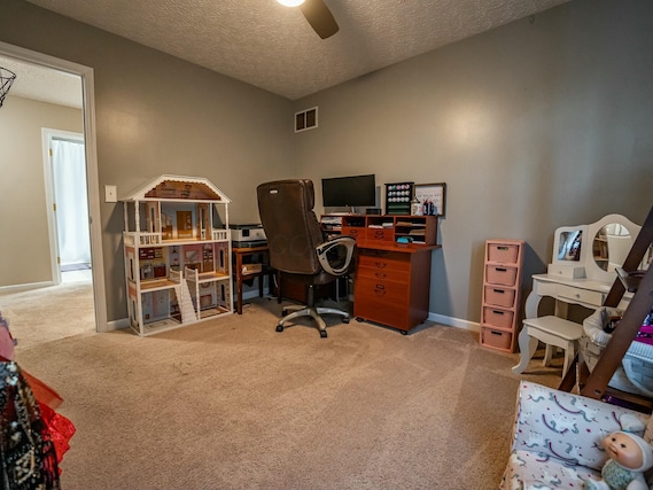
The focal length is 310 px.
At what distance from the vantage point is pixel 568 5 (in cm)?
212

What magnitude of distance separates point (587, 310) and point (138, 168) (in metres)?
3.72

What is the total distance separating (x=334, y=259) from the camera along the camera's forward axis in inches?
110

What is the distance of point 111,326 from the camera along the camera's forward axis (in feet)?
8.64

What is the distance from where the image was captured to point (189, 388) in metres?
1.76

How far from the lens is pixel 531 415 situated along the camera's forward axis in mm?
1033

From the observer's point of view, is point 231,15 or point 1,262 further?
point 1,262

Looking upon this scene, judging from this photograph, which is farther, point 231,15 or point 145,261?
point 145,261

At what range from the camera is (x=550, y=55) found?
7.26 feet

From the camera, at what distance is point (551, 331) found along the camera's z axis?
1780 mm

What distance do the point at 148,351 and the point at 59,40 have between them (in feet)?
7.83

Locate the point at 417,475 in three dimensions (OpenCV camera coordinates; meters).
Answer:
(0.35, 0.90, 1.20)

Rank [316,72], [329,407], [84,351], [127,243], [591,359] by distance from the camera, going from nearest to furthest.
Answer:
[591,359]
[329,407]
[84,351]
[127,243]
[316,72]

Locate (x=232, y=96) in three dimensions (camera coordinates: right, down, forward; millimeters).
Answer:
(-1024, -1606, 3324)

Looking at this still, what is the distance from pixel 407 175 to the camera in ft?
9.74

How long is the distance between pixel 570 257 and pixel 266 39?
2857mm

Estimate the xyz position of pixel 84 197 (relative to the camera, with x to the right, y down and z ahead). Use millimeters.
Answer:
(-3928, -761, 4930)

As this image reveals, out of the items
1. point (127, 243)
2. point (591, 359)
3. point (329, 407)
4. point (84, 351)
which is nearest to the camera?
point (591, 359)

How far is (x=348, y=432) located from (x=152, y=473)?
0.82 metres

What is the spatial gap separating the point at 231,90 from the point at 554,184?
3.13 meters

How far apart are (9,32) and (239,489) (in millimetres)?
3123

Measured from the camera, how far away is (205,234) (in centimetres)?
302

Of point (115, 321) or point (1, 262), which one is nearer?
point (115, 321)
